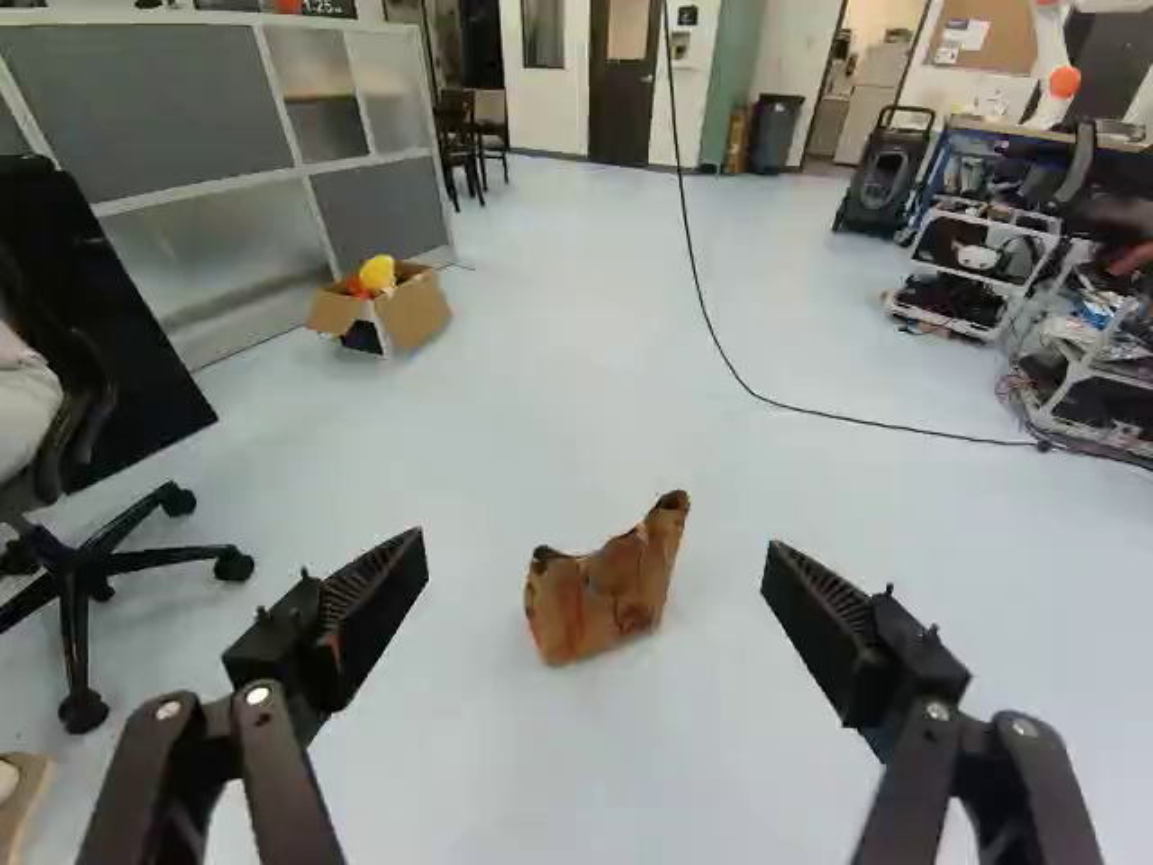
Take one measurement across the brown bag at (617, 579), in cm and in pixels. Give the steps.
Actual size ~ 33.4 cm
Endpoints: (528, 616), (676, 555)
Apparent size = sqrt((676 - 528)**2 + (616 - 555)**2) = 160 px
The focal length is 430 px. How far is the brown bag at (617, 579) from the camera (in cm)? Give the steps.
Distance from the camera = focal length * actual size / apparent size = 430 * 33.4 / 160 = 89.8 cm
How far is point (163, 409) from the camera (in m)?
1.45
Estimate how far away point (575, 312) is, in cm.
243.7
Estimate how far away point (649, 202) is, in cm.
474.9
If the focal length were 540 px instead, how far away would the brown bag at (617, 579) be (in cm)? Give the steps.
Distance from the camera = focal length * actual size / apparent size = 540 * 33.4 / 160 = 112.7 cm
